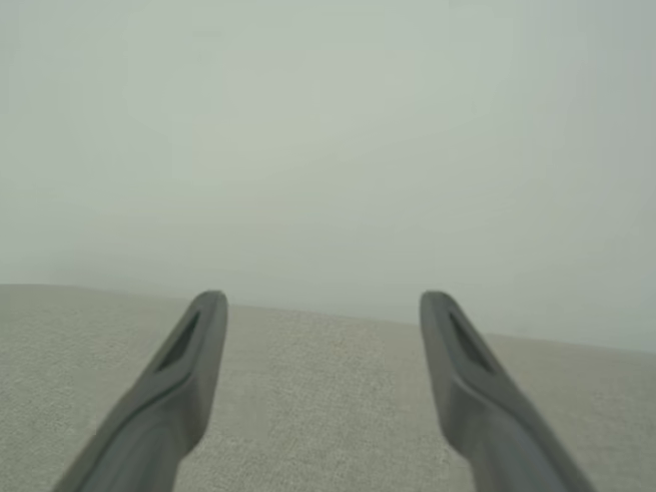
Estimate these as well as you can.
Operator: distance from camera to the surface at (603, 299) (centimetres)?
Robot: around 57.8 cm
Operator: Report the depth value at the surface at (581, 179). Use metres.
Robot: around 0.546 m
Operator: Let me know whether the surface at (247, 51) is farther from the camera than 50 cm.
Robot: yes
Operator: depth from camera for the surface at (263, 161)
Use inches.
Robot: around 26.2 in
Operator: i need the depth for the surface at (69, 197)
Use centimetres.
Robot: around 80.3 cm
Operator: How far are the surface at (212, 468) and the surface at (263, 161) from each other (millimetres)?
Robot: around 452 mm
